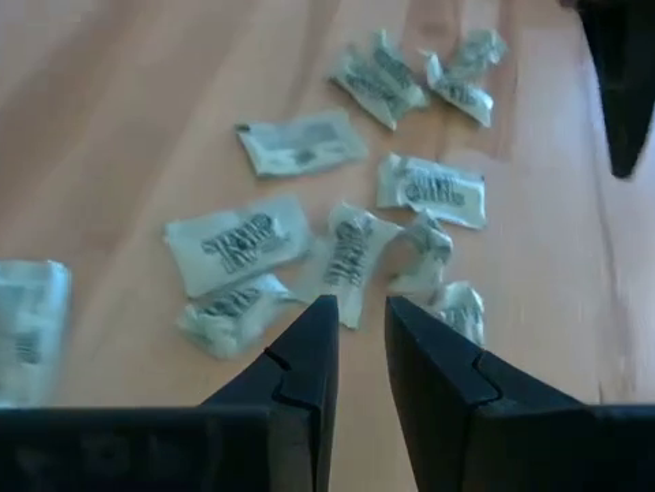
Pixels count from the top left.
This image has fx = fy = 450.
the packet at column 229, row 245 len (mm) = 60
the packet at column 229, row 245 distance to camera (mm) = 191
